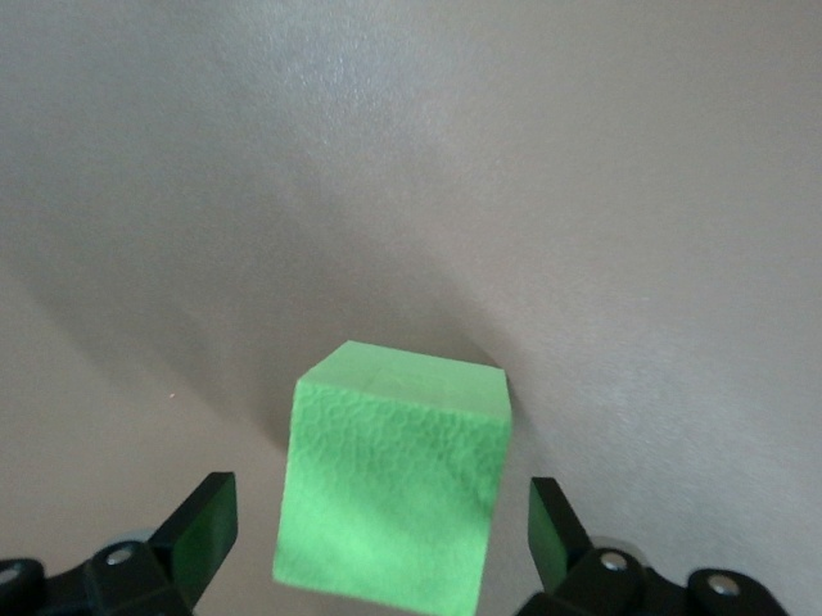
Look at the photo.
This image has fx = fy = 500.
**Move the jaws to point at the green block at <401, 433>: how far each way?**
Jog 0.7 centimeters to the right and 3.3 centimeters up.

